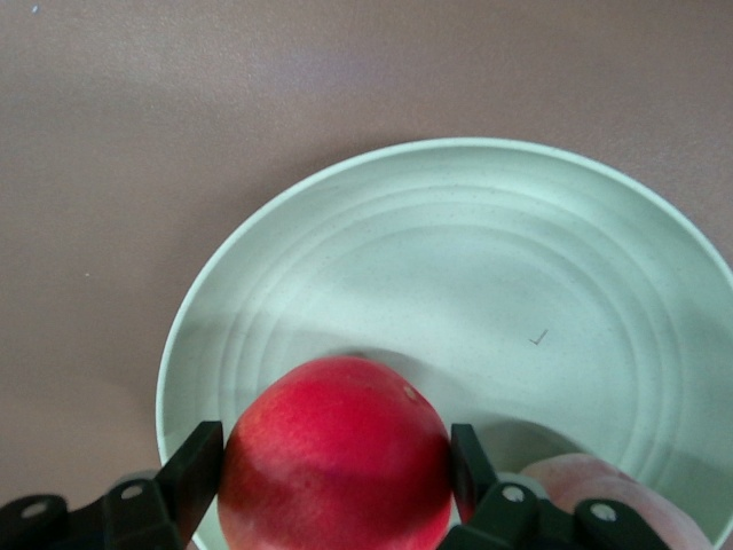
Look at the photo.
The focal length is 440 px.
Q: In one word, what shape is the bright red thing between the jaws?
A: Round
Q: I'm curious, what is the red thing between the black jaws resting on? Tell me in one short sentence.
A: It is on a pale green plate.
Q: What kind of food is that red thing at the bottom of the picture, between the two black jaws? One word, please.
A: Fruit
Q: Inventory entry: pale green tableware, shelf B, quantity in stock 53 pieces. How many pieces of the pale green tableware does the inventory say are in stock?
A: 53 pieces
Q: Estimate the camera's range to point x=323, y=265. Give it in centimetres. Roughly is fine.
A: 17 cm
